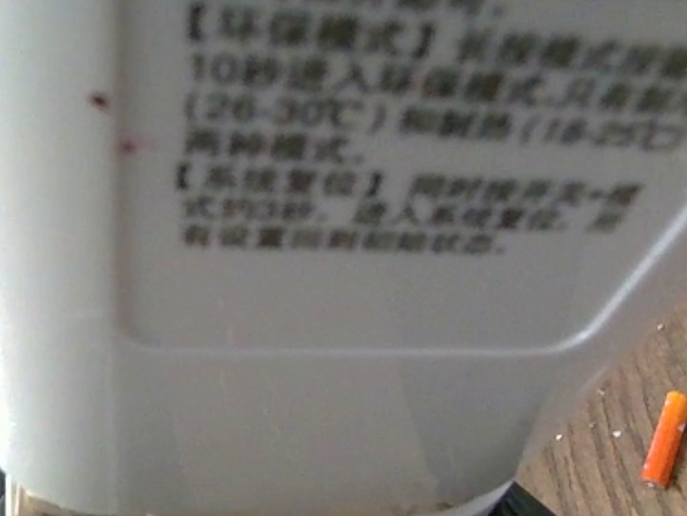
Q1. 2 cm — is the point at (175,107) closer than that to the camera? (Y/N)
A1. N

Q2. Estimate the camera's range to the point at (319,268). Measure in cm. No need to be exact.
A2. about 4 cm

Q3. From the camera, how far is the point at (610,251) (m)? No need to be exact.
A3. about 0.05 m

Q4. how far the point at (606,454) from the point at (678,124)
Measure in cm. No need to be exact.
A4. about 34 cm

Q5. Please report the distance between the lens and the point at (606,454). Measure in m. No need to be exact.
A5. about 0.34 m

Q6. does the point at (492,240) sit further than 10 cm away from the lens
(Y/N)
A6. N

